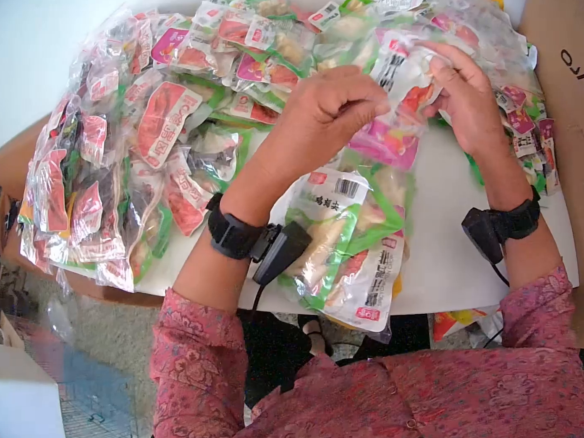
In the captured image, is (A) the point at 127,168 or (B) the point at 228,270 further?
(A) the point at 127,168

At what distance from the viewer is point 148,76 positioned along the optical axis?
1.150ft

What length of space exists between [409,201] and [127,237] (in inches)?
14.27

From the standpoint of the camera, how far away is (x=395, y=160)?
9.62 inches

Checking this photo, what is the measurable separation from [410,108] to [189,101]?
0.315m

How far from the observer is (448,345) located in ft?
2.628

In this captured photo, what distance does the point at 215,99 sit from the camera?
0.377 m

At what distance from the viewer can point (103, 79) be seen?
1.012 ft

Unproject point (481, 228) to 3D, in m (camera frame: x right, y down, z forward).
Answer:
(0.207, 0.011, 0.228)

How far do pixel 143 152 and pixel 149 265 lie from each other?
169mm

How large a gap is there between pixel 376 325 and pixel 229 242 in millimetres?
164

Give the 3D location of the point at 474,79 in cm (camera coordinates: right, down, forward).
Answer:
(17.7, -13.5, 17.5)

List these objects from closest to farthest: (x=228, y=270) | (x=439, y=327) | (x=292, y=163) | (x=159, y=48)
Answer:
(x=292, y=163) → (x=228, y=270) → (x=159, y=48) → (x=439, y=327)

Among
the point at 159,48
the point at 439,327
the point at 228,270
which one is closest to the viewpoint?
the point at 228,270

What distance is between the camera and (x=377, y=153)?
248mm

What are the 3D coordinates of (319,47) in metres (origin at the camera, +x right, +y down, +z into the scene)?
(0.052, -0.329, 0.415)

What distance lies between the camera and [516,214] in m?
0.196

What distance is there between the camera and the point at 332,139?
19.3cm

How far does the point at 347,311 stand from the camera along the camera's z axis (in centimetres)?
24.1

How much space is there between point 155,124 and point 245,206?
242 millimetres

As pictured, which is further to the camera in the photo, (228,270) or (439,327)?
(439,327)

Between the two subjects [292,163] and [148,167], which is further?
[148,167]

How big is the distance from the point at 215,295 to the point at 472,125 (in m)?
0.300
